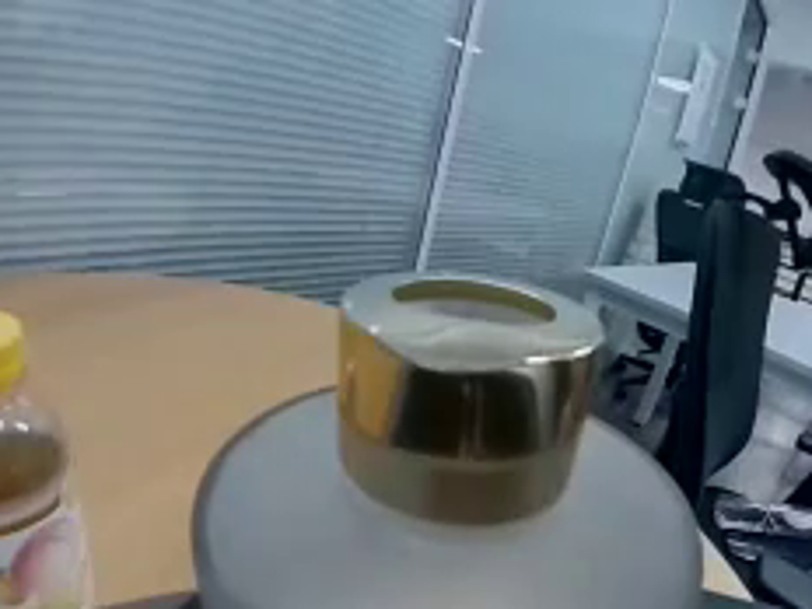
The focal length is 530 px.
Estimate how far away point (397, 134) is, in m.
1.05
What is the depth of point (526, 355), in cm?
4.8
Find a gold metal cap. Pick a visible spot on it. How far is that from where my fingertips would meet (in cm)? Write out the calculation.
Where the fingertips would meet: pixel (467, 579), depth ~ 11.0 cm
Gold metal cap: pixel (467, 383), depth ~ 4.6 cm
Forward = object depth - fingertip depth = 4.6 - 11.0 = -6.4 cm
Right of the fingertips ~ -0.5 cm
Down from the fingertips ~ -4.9 cm
Straight-line distance = sqrt(forward**2 + right**2 + down**2) = sqrt((-6.4)**2 + (-0.5)**2 + (-4.9)**2) = 8.1 cm
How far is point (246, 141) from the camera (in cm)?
81.0
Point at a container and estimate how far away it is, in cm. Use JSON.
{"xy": [449, 582], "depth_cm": 5.3}
